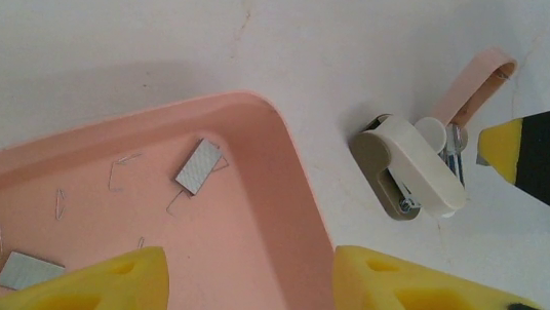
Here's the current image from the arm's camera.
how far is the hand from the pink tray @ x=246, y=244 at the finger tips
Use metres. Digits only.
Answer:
0.109
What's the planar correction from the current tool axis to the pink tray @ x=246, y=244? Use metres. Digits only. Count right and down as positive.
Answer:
-0.001, 0.071
